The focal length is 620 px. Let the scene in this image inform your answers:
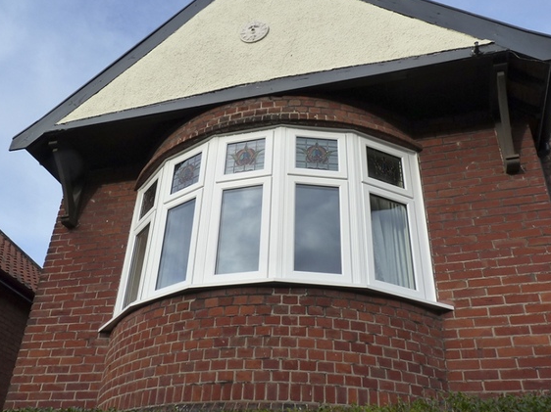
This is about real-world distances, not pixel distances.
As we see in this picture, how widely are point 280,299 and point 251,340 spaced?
0.45 m

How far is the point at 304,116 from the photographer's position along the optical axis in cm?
688

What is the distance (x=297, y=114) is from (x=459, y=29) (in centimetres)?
197

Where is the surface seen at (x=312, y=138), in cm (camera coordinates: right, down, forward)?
(41, -75, 689)

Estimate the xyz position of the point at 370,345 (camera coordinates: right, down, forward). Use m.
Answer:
(0.84, 1.25, 5.54)

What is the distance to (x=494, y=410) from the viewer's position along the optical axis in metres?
3.62

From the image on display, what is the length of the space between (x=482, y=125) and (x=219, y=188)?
3.11 m

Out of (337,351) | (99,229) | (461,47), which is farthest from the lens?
(99,229)

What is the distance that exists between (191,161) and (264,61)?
60.7 inches

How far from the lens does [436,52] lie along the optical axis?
6.67 metres

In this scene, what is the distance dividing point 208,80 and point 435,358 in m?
4.21

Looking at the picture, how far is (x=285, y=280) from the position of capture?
5.68m

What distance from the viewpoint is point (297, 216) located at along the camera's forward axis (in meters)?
6.25

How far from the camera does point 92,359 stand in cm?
677

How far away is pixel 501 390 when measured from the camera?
5462mm

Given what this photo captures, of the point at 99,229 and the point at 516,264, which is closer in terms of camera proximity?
the point at 516,264

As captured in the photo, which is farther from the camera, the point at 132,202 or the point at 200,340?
the point at 132,202

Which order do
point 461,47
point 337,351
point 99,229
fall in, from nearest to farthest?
point 337,351 < point 461,47 < point 99,229

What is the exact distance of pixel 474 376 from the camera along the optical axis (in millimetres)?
5630

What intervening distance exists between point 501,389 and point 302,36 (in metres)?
4.57

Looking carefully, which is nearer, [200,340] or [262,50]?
[200,340]

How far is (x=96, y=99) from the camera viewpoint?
8.17 metres

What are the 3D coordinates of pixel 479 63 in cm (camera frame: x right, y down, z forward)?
(215, -151, 661)
